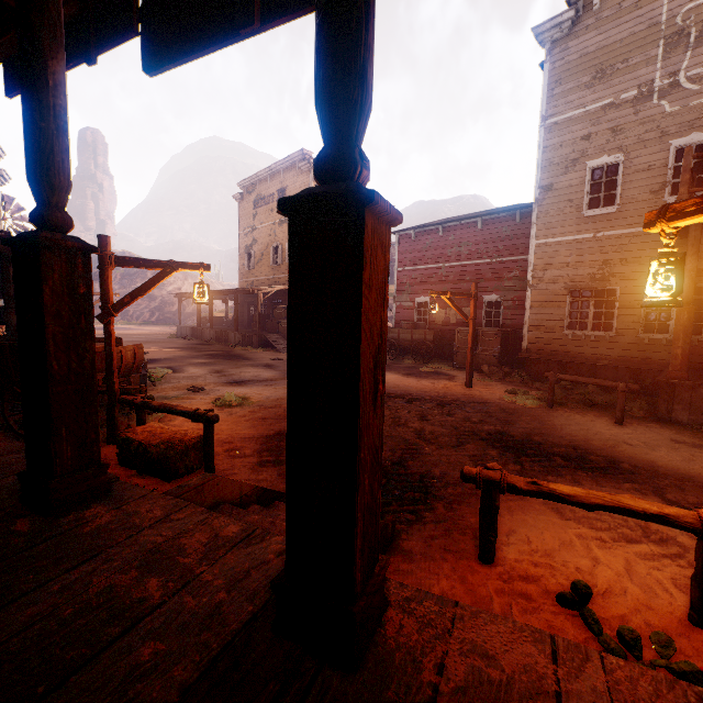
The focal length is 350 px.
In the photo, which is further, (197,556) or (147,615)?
(197,556)

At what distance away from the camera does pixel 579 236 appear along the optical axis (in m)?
11.6

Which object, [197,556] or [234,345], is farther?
[234,345]

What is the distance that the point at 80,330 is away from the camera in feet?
7.26

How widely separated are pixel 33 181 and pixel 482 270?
17.3 metres

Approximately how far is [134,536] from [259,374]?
11.3 meters

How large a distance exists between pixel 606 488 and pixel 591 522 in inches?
44.7

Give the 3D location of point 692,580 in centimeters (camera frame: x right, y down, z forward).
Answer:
(256, 172, 264)

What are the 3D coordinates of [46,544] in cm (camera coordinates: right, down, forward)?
(-160, 101, 185)

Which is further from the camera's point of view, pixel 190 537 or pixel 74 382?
pixel 74 382

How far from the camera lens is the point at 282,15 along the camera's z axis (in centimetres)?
204

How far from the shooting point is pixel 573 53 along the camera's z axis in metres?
11.4

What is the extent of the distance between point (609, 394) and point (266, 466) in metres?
10.6

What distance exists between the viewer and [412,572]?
122 inches

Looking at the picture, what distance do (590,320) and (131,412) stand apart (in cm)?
1320

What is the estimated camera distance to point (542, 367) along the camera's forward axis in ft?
41.7

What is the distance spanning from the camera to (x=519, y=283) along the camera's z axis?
1579cm

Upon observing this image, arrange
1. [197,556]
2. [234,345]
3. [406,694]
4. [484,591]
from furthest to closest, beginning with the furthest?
[234,345] → [484,591] → [197,556] → [406,694]

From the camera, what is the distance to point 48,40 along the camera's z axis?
201 cm

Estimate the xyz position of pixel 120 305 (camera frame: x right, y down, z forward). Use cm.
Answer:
(-368, -72, 559)

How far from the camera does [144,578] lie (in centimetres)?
163

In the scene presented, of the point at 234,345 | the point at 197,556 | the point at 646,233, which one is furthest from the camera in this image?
the point at 234,345

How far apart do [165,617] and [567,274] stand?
1369cm
